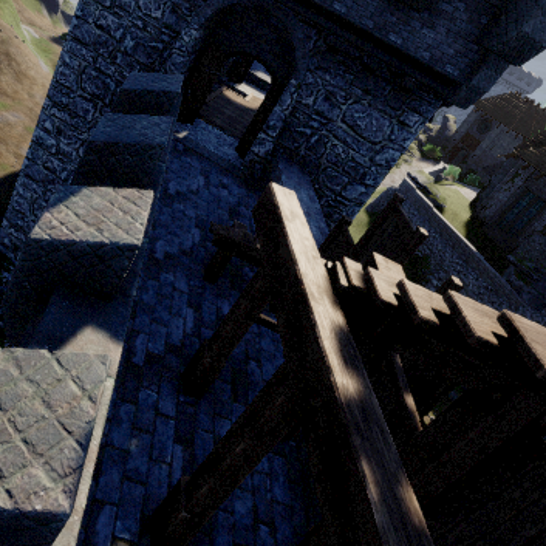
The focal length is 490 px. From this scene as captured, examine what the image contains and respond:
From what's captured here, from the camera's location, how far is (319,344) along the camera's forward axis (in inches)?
125

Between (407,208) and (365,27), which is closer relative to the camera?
(365,27)

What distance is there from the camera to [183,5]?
1189 cm

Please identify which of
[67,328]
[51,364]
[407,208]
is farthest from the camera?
[407,208]

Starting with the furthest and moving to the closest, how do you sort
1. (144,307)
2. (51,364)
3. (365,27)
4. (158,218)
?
(365,27) > (158,218) > (144,307) > (51,364)

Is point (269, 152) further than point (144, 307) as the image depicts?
Yes

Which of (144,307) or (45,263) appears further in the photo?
(144,307)

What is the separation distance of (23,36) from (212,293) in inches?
1586

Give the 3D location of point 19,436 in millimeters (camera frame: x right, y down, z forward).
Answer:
(-1840, 1171, 3581)

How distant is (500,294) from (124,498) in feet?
107

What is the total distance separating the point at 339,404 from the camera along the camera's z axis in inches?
113

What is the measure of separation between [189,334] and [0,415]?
176 inches

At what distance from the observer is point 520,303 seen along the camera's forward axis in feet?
108

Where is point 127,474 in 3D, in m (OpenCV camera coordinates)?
(-1.69, 2.25, 5.92)

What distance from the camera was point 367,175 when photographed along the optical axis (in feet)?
44.7

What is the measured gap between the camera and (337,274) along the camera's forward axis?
12.2 feet

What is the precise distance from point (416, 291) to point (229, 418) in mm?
4890

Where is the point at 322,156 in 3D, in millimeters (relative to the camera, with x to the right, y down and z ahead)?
(1318, -3215, 13528)

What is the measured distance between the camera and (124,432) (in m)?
6.24

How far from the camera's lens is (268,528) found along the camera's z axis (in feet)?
21.4

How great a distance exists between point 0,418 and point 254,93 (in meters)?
19.8

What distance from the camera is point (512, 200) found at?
39399 mm

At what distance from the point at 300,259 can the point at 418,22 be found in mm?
9760
